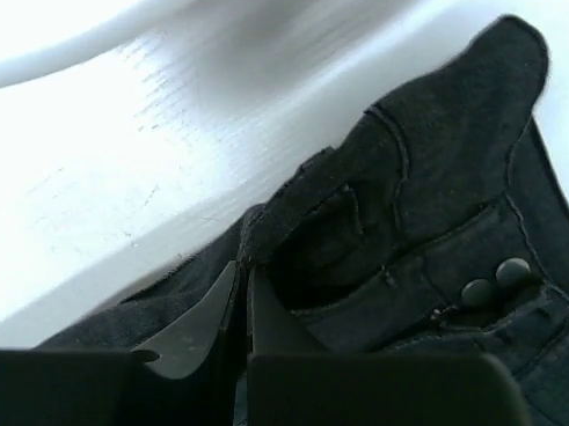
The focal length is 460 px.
What's the depth to the buttons seen at 515,271? Give it in centimetres. Leave out the unit. -> 22.7
distance from the point at 82,242 to the point at 177,269? Give it in centimetres. Leave out the unit. -> 4.9
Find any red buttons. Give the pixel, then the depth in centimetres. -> Not visible.
